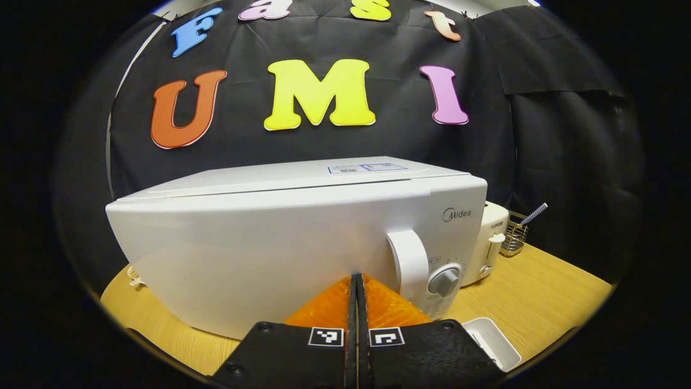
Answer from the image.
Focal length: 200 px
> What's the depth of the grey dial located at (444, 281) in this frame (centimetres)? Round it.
15 cm
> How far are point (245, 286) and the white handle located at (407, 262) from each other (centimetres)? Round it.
13 cm
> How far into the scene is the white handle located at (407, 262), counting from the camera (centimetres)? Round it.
12 cm
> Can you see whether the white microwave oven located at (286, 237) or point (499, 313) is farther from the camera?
Point (499, 313)
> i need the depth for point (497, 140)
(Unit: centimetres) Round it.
60 cm
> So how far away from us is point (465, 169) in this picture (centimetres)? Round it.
64 cm
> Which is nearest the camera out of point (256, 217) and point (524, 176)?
Point (256, 217)
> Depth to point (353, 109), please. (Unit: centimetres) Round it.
57 cm
